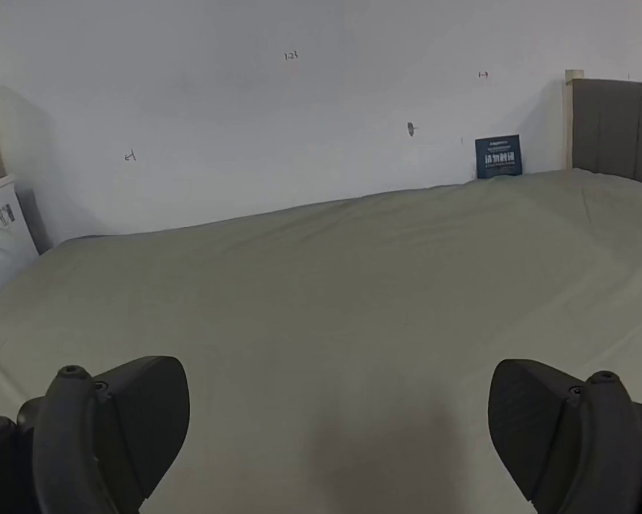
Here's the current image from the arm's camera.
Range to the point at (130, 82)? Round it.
89 cm.
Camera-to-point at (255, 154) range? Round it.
100 cm.
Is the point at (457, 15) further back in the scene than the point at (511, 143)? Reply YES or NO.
NO.
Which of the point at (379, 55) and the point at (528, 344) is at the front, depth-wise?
The point at (528, 344).
